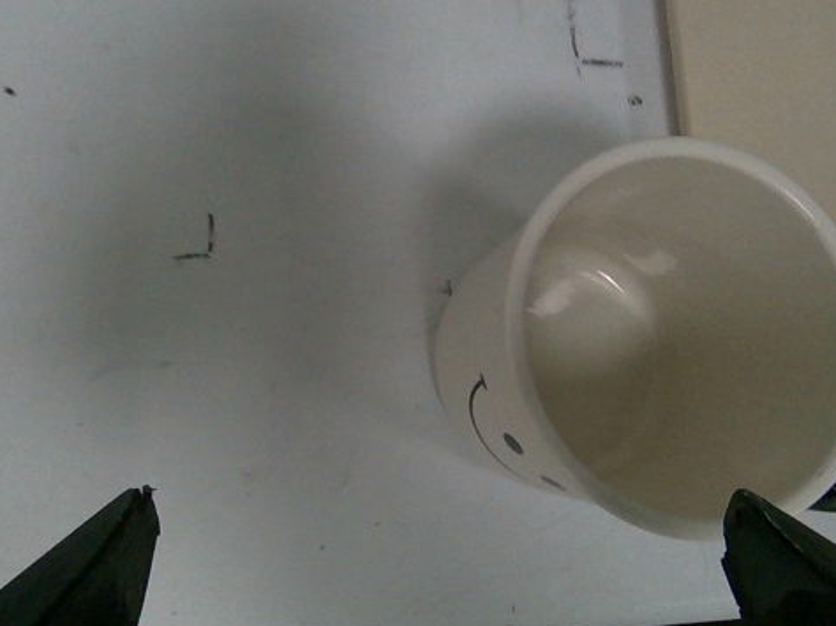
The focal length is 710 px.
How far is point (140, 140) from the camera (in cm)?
23.2
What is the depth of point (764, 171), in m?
0.17
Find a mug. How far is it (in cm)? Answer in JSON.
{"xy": [665, 335], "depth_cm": 24.1}
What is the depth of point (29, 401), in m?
0.22
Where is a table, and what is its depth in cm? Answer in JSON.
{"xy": [64, 113], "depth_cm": 22.9}
